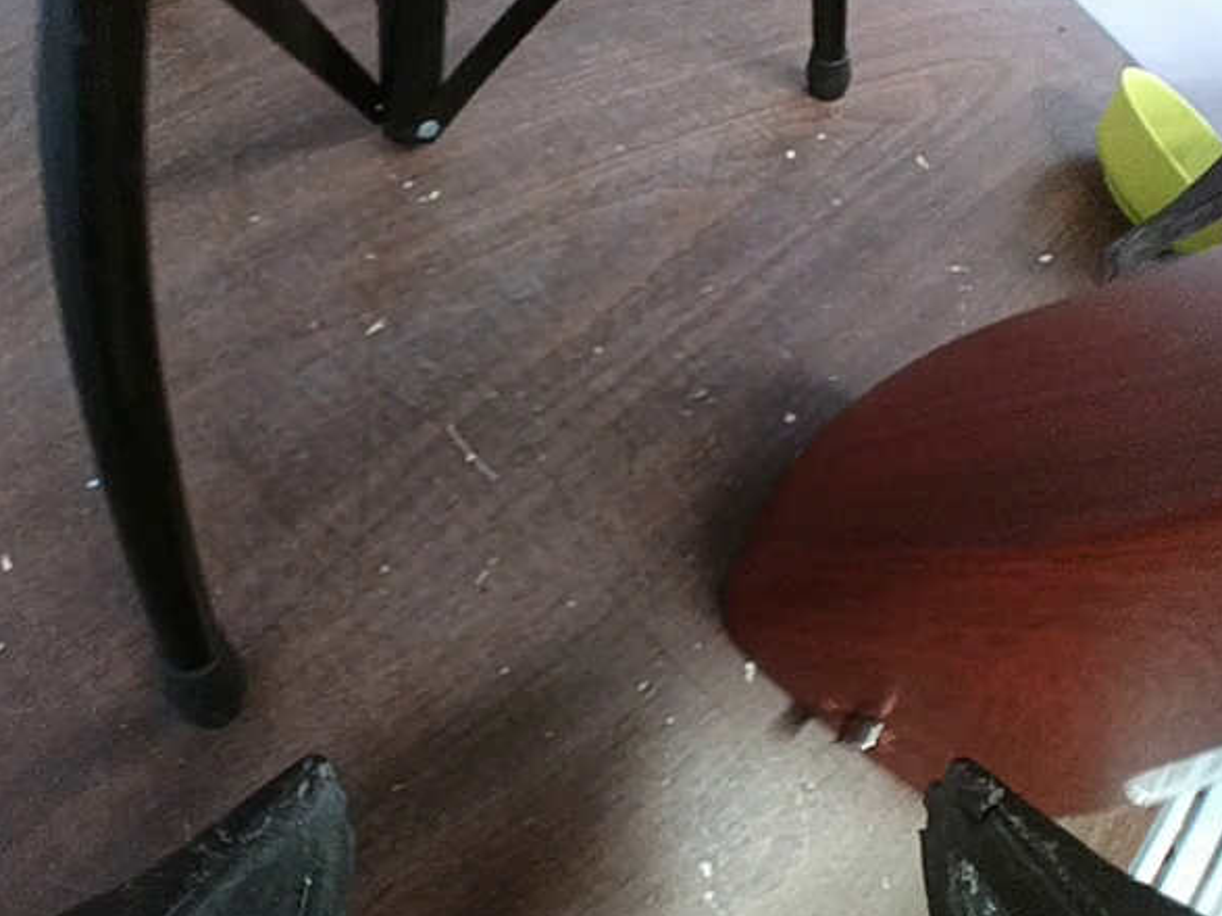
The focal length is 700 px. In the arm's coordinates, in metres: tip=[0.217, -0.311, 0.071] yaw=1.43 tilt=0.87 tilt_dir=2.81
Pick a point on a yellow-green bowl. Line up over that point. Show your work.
Yellow-green bowl: pixel (1156, 144)
Where the gripper would land: (576, 785)
Offset right in the picture ≈ 0.253 m
Offset up in the picture ≈ 0.245 m
Picture right, in the arm's axes = (cos(yaw), sin(yaw)) = (cos(1.43), sin(1.43)) = (0.140, 0.990)
Picture up, in the arm's axes = (-sin(yaw), cos(yaw)) = (-0.990, 0.140)
Move = offset right × picture right + offset up × picture up = 0.253 × (0.140, 0.990) + 0.245 × (-0.990, 0.140) = (-0.207, 0.285) m
Goal = tip + move = (0.217, -0.311) + (-0.207, 0.285) = (0.010, -0.026) m
Length of the move = √((-0.207)² + 0.285²) = 0.352 m
Lined up already (within 0.02 m)? 0.352 ≥ 0.02, so no
